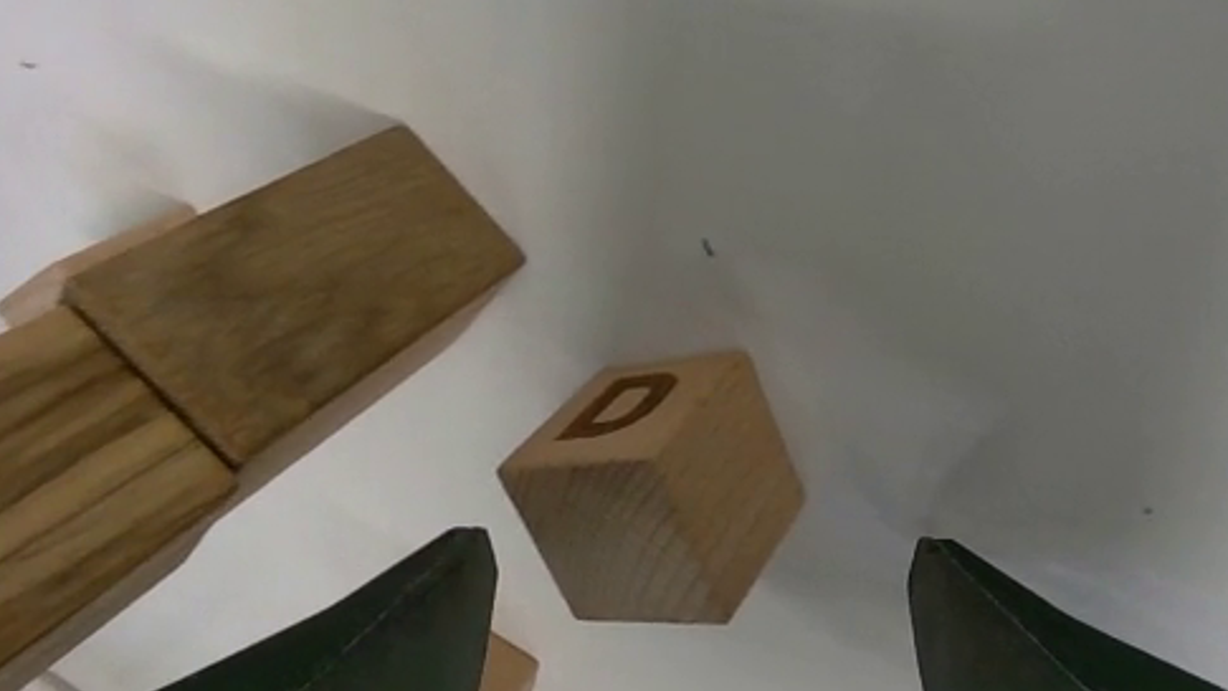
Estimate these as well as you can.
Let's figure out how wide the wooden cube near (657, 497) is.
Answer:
Roughly 4.1cm.
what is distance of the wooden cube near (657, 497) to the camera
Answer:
13.4cm or so.
